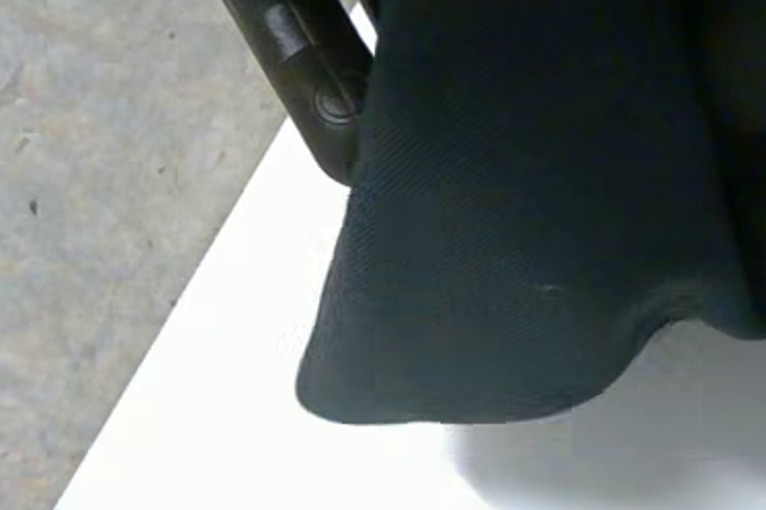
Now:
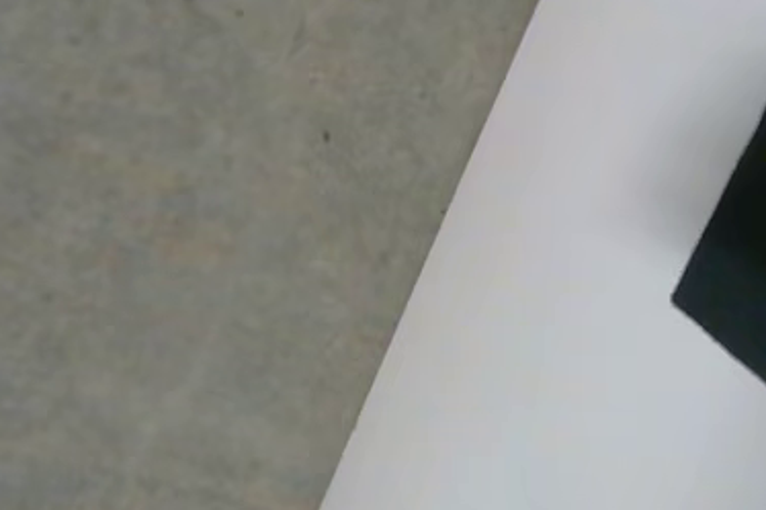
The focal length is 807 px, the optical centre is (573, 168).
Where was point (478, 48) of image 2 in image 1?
[233, 124]
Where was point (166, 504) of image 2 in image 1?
out of view
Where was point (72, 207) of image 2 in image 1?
out of view
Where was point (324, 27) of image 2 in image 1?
[46, 82]
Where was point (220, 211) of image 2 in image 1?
out of view
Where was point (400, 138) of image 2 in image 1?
[127, 215]
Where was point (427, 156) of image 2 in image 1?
[158, 238]
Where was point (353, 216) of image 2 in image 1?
[55, 301]
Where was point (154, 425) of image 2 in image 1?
out of view
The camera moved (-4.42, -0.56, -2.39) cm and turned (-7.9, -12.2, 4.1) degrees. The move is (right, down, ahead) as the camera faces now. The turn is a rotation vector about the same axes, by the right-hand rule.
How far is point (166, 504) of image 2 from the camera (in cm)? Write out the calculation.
Match in image 1: out of view, so can't triangulate
Depth ≈ 56.2 cm
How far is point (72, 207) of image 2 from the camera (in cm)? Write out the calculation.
Match in image 1: out of view, so can't triangulate
Depth ≈ 50.5 cm
